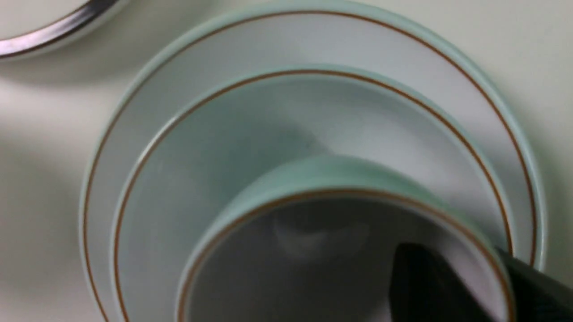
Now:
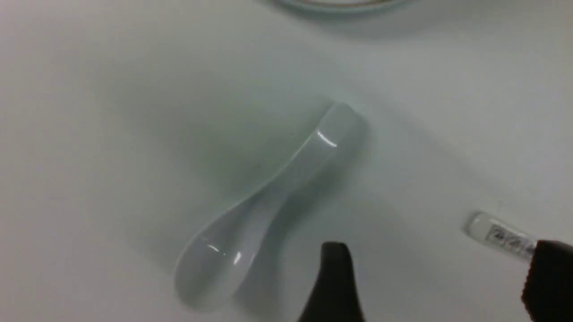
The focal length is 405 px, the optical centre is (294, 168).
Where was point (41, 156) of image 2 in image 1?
out of view
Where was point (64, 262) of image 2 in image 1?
out of view
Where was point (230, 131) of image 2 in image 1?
out of view
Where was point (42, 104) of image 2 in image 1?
out of view
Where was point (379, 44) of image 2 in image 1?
out of view
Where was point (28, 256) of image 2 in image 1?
out of view
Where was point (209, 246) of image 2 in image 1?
out of view
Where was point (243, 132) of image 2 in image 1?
out of view
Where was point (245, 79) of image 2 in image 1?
out of view
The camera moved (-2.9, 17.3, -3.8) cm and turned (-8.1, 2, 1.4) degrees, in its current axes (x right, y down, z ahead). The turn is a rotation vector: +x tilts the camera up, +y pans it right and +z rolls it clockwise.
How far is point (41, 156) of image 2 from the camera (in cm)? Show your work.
In image 1: out of view, so can't triangulate
Depth by eye ≈ 25.7 cm
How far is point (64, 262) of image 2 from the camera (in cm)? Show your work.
In image 1: out of view, so can't triangulate
Depth by eye ≈ 26.5 cm
